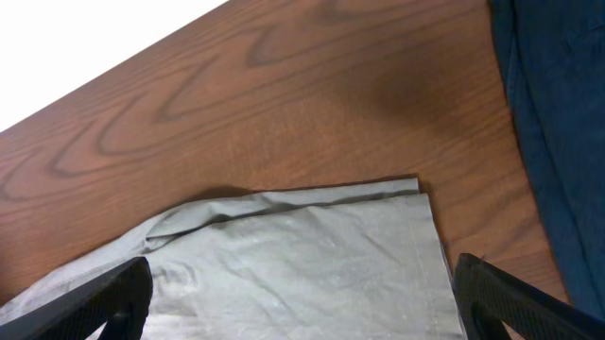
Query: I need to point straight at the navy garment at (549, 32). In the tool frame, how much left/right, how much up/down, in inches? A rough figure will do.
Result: The sideways and vertical offset from the gripper's axis to the navy garment at (549, 32) is 8 inches right and 3 inches up.
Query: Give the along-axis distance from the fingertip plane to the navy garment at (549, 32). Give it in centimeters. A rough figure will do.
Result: Estimated 19 centimeters.
